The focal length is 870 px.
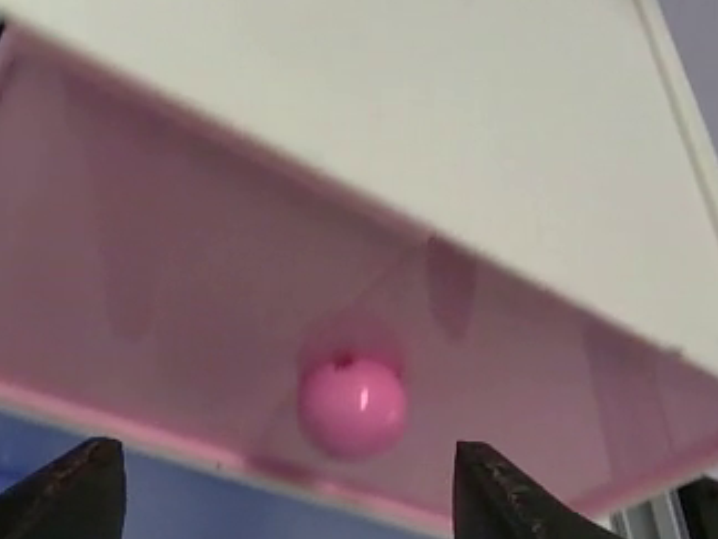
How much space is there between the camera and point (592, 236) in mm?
155

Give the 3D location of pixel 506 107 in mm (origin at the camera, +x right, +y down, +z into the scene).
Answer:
(26, -28, 159)

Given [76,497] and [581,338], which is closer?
[76,497]

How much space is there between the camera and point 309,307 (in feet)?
0.47

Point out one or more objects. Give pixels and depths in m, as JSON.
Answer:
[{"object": "drawer", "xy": [134, 242], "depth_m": 0.126}, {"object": "pink knob", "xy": [353, 402], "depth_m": 0.155}]

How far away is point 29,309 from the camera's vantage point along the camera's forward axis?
13.6 centimetres

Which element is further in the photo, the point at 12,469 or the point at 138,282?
the point at 12,469

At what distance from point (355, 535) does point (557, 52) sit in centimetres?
12.3

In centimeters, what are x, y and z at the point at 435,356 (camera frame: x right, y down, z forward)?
(1.3, 1.5, 15.4)

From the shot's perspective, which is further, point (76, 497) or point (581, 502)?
point (581, 502)

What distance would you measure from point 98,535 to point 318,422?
0.04 metres

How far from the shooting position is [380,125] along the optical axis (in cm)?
13.0

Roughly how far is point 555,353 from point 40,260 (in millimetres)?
87

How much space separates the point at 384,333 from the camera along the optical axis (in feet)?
0.49

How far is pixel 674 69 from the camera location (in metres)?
0.22

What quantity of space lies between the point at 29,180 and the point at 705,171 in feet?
0.48

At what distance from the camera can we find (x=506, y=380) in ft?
0.53

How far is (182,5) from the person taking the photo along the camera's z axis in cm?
11.4
